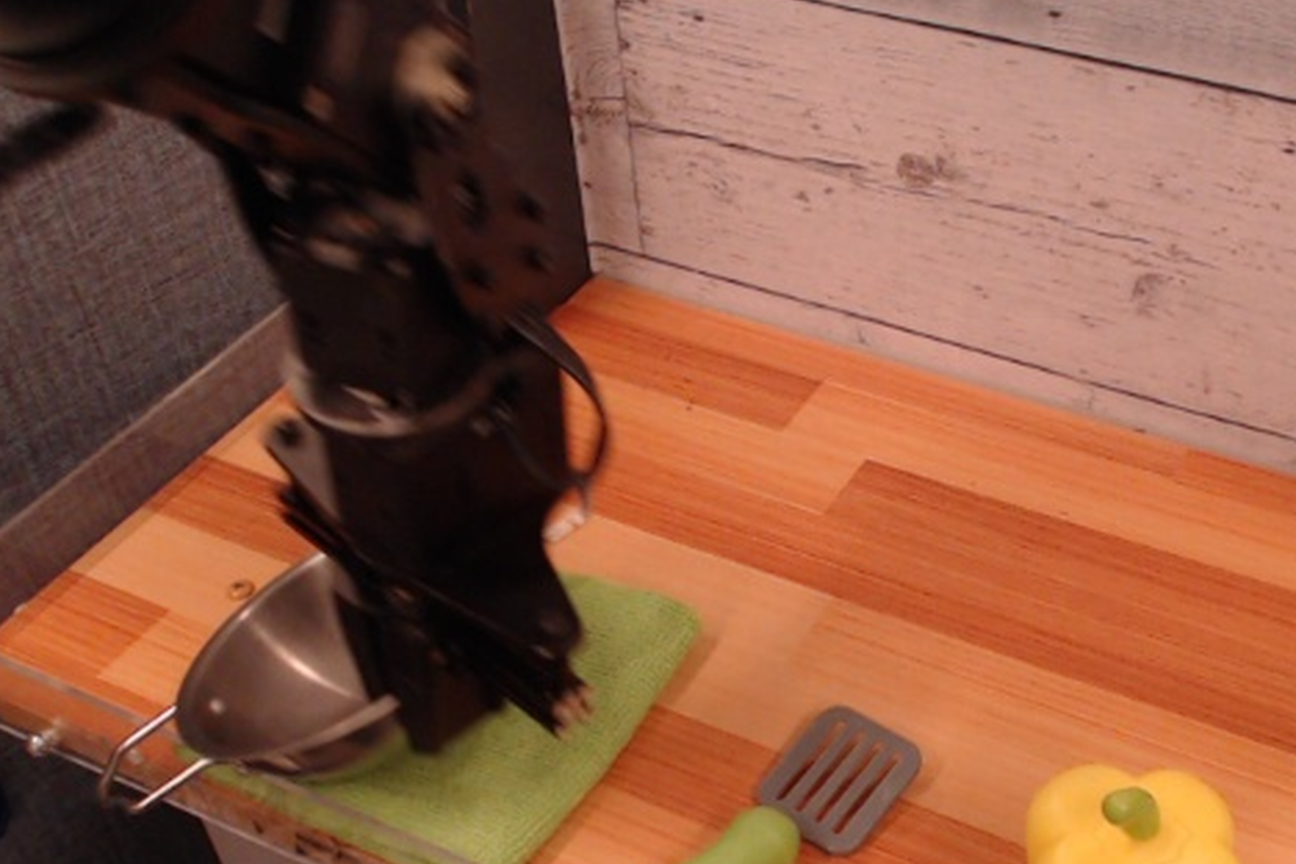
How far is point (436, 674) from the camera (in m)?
0.378
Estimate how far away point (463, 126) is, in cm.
30.2
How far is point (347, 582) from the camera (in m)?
0.384
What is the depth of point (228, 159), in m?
0.305
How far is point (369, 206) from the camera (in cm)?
32.1
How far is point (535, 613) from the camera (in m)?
0.358
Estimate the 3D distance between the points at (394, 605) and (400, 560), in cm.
3.4
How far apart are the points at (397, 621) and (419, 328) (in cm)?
8.2
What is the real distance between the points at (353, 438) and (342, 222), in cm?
4.8
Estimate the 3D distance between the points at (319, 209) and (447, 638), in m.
0.099
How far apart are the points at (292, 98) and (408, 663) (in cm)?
15.2
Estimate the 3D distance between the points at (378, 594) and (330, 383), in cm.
6.6
